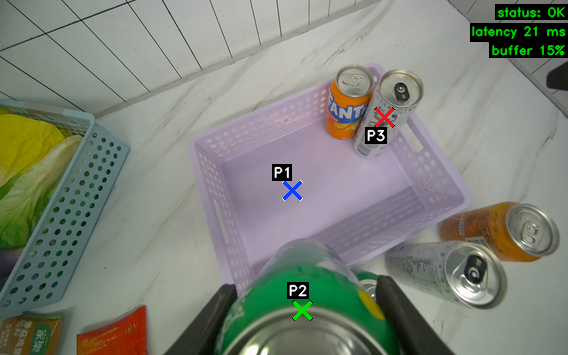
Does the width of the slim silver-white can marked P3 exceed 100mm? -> no
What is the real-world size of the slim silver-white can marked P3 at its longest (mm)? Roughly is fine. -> 138mm
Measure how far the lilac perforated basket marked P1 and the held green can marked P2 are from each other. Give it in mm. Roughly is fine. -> 295mm
